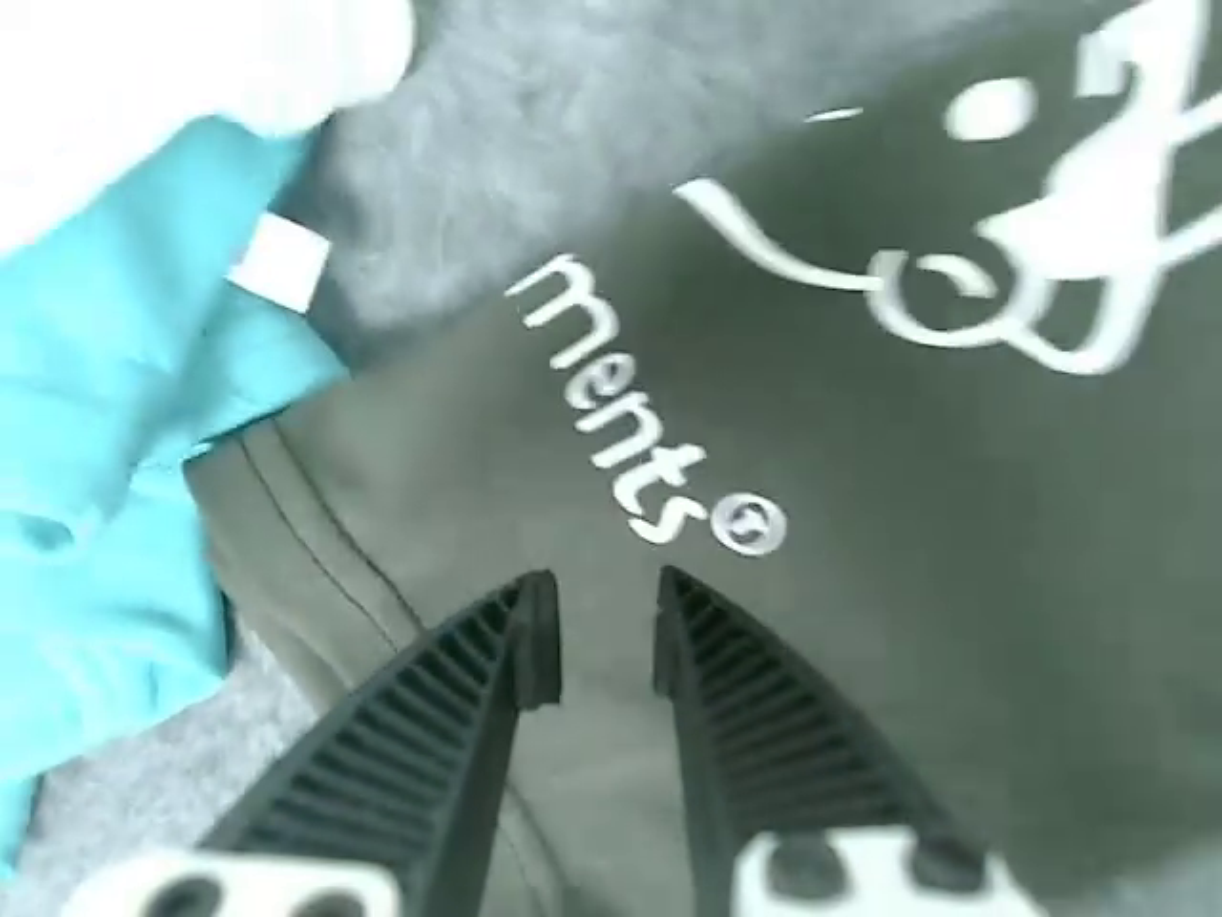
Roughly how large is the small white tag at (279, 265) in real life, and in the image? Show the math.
Real size: about 1.4 cm
Endpoints: (265, 298), (297, 226)
Apparent size = sqrt((297 - 265)^2 + (298 - 226)^2) = 79 px
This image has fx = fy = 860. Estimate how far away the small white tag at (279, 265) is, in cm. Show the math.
Depth = focal length * real size / apparent size = 860 * 1.4 / 79 = 15.2 cm
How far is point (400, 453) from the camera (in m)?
0.17
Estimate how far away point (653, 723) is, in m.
0.17
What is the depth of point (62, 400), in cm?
12.7
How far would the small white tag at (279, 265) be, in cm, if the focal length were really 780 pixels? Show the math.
Depth = focal length * real size / apparent size = 780 * 1.4 / 79 = 13.8 cm
